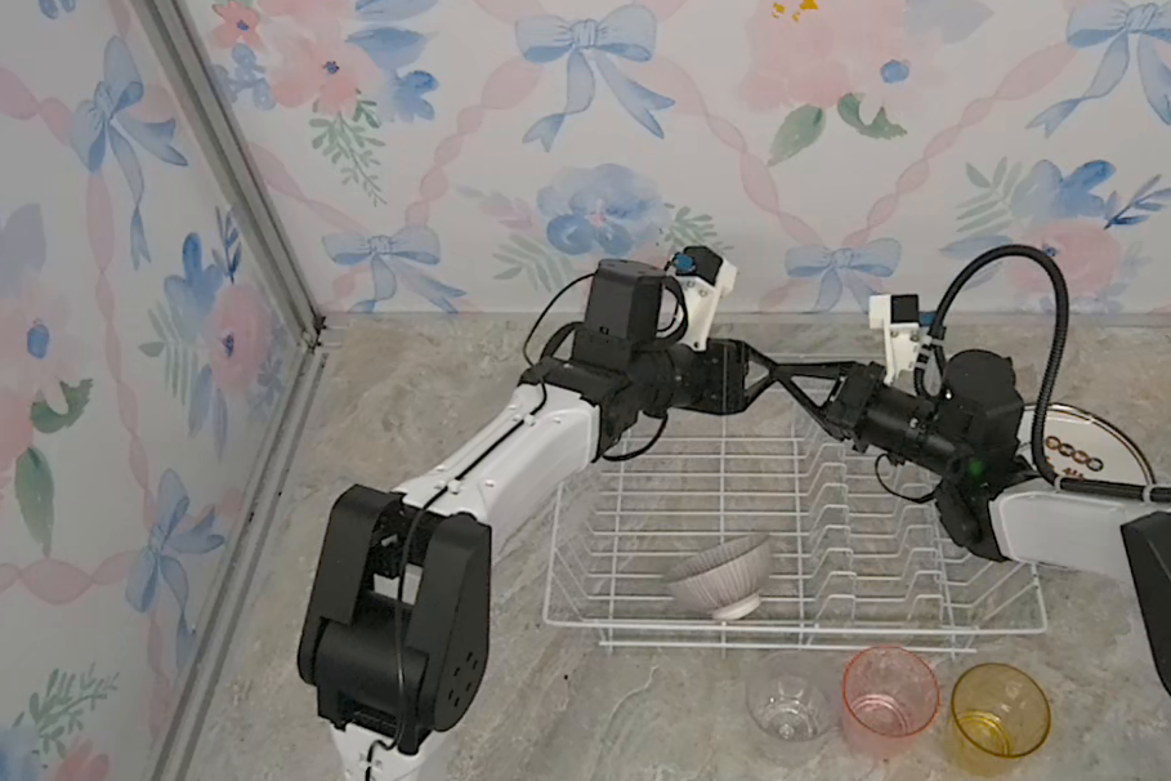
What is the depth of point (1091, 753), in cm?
88.6
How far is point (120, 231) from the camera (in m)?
0.89
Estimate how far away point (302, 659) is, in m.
0.55
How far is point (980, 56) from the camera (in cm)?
99.1
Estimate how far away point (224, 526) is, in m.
1.08
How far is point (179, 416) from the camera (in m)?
1.00
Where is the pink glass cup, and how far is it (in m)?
(888, 704), 0.906 m
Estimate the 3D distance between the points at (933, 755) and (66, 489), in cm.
78.2
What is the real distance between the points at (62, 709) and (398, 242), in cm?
61.1
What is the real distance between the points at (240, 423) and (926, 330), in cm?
79.2
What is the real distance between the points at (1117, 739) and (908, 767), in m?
0.20
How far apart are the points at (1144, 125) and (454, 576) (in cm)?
90.7
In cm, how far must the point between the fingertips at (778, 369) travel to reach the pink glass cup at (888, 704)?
33.2
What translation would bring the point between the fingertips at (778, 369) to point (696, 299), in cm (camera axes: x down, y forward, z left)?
-6.0, -5.3, 7.8
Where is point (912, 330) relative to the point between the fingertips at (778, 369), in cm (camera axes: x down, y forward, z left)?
-3.4, -3.4, -12.0
